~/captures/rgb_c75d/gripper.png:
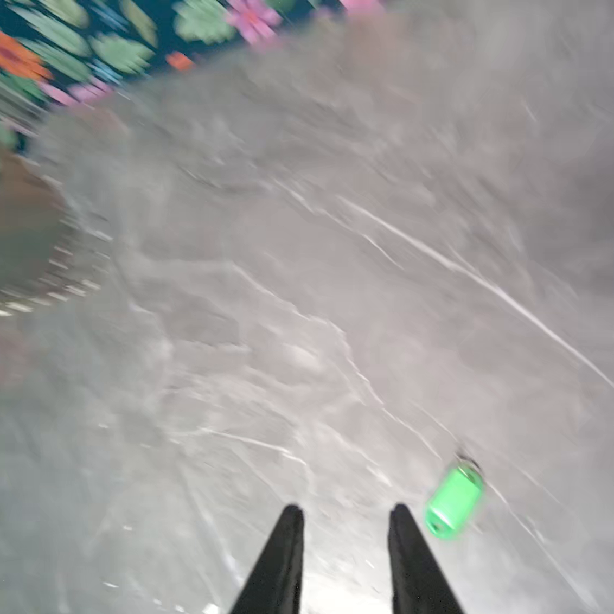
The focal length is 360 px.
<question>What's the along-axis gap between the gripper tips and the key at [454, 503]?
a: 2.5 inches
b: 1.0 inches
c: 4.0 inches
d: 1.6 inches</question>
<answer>c</answer>
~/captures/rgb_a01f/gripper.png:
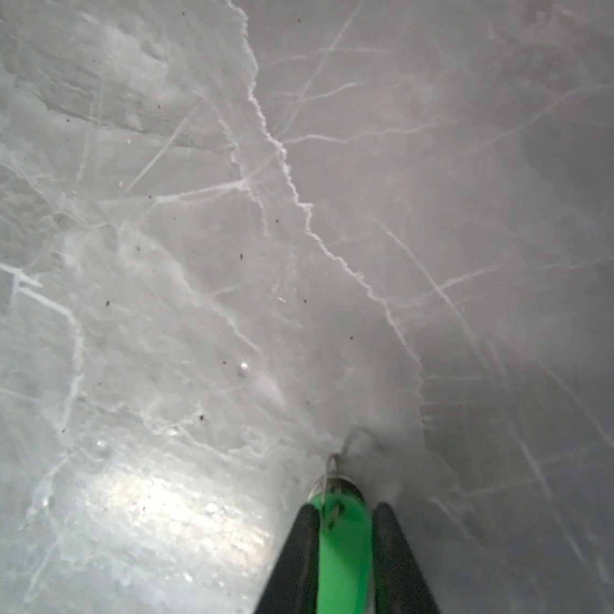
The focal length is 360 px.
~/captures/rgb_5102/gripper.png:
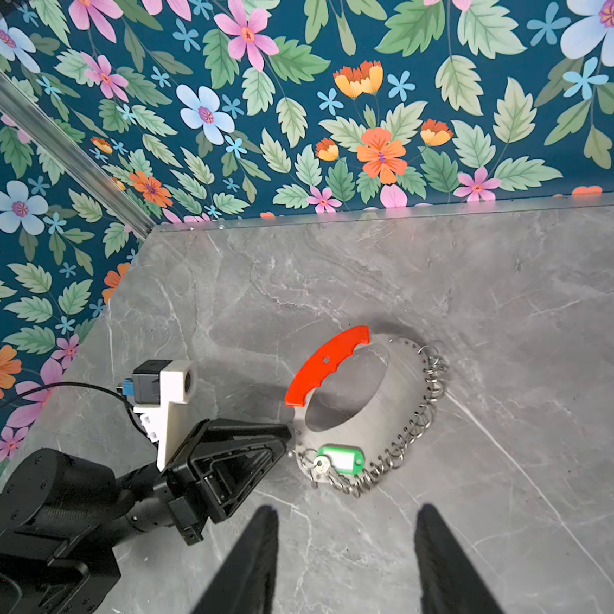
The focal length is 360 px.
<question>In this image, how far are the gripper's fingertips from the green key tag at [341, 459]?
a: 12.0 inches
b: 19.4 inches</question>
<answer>a</answer>
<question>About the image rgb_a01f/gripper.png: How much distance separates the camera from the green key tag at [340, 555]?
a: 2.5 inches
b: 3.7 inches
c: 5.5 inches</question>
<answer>b</answer>
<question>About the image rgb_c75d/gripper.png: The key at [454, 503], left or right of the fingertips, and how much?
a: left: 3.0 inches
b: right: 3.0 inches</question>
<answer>b</answer>
